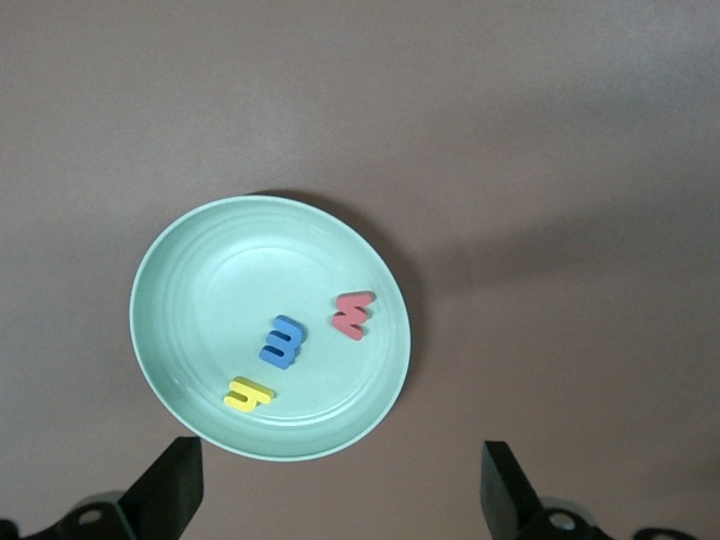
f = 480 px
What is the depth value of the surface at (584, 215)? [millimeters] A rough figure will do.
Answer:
approx. 312mm
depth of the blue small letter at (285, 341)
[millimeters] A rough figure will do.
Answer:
approx. 347mm
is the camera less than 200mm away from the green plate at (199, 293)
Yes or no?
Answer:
no
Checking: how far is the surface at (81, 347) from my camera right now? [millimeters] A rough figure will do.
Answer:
approx. 381mm
